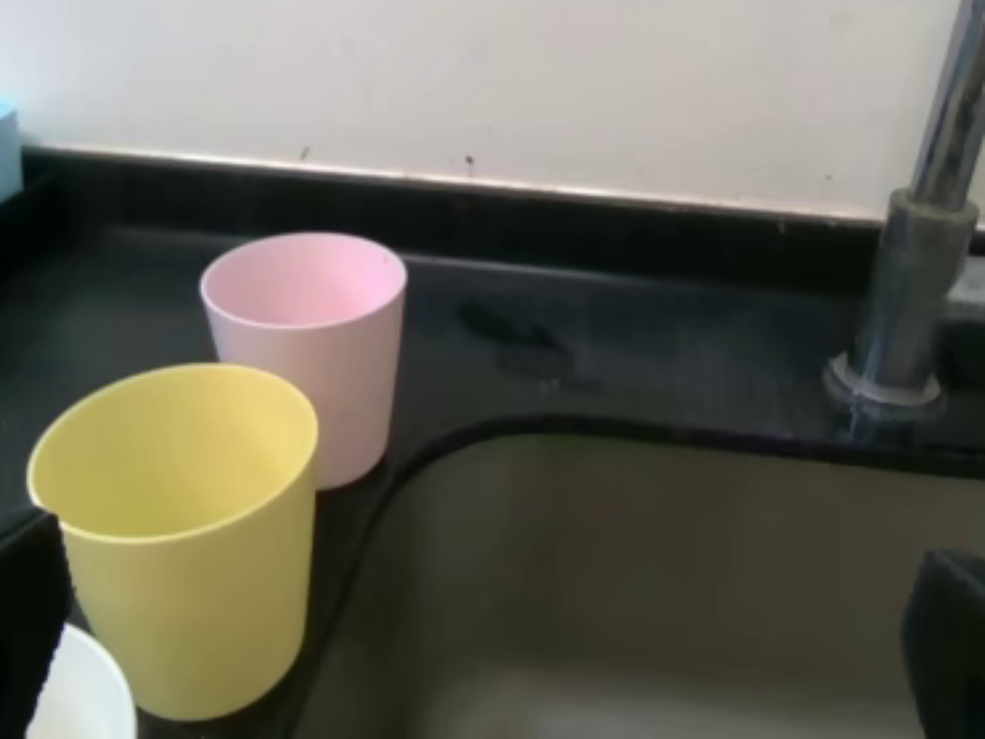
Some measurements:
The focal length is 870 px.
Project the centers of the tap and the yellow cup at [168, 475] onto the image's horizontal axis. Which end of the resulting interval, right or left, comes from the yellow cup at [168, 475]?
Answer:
left
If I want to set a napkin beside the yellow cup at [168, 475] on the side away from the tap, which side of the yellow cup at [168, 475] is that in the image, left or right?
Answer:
left
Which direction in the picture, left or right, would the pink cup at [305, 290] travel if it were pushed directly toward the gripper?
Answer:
right
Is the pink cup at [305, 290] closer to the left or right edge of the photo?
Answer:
left
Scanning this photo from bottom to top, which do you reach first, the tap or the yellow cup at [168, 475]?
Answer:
the yellow cup
